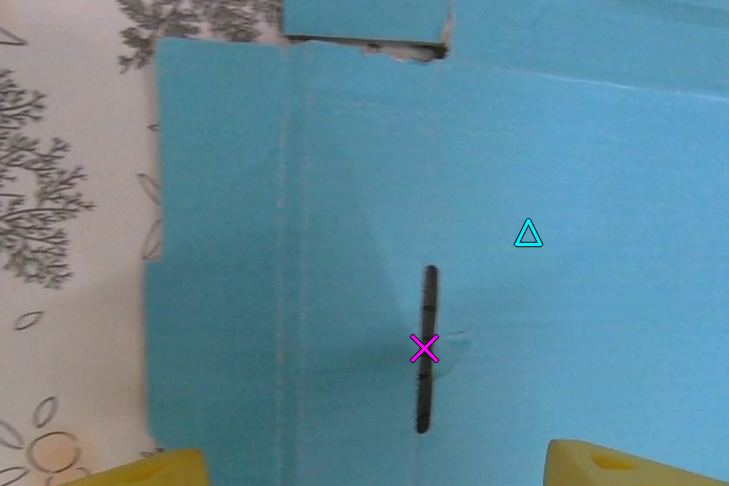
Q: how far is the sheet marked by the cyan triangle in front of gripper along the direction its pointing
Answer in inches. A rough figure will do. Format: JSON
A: {"value_in": 2}
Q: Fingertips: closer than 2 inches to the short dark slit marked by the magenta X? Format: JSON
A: {"value": true}
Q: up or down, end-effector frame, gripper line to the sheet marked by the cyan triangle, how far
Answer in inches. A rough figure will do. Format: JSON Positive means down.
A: {"down_in": -1}
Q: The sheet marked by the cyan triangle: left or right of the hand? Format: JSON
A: {"value": "right"}
